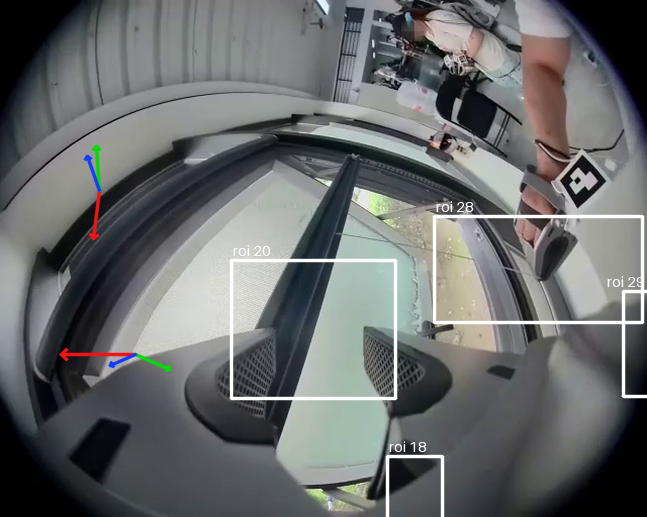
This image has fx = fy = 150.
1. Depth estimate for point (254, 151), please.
~38.0 centimeters.
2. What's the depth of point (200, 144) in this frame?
~54.7 centimeters.
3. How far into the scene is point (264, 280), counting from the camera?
~32.8 centimeters.
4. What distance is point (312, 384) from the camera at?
~25.5 centimeters.
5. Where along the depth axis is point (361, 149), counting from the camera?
~45.0 centimeters.
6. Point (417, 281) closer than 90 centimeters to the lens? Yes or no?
Yes.
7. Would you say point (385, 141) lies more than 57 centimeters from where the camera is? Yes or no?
Yes.
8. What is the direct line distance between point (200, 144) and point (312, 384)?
~106.4 centimeters.
